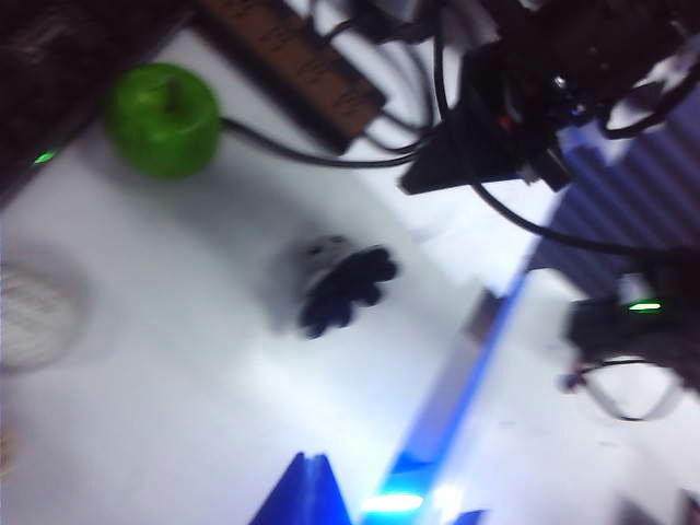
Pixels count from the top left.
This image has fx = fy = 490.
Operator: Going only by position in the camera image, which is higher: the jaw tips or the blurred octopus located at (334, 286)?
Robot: the blurred octopus located at (334, 286)
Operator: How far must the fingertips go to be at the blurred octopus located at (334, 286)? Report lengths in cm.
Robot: 28.6
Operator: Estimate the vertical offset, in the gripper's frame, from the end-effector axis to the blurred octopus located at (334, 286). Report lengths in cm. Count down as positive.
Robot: 12.0
